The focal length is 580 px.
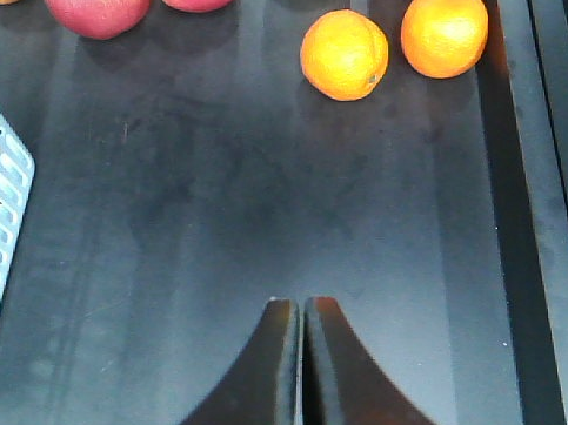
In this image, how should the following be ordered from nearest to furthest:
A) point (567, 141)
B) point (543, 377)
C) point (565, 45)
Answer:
point (543, 377), point (567, 141), point (565, 45)

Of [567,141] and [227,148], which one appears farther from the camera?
[227,148]

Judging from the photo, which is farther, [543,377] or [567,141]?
[567,141]

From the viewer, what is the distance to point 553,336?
372 mm

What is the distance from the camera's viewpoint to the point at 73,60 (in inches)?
21.89

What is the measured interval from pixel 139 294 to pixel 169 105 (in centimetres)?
17.6

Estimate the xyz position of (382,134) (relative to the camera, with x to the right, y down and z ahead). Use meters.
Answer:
(0.087, -0.068, 0.507)

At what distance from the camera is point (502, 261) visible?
455mm

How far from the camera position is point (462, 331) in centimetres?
43.7

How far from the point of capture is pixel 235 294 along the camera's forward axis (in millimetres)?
457

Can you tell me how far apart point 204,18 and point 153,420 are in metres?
0.369

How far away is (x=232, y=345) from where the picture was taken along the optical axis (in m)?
0.441

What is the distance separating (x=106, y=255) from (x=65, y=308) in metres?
0.050

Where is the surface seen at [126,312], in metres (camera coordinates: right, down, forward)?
(-0.120, 0.077, 0.455)

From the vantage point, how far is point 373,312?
44.6cm

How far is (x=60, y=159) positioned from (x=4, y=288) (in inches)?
4.64

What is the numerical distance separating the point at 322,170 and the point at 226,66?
0.468 ft

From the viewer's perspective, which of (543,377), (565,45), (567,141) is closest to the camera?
(543,377)

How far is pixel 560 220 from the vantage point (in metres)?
0.400

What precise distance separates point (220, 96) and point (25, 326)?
0.818 ft

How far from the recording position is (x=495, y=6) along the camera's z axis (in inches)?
18.89

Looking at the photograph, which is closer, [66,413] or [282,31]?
[66,413]

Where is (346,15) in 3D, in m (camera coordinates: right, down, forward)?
(0.052, -0.163, 0.477)
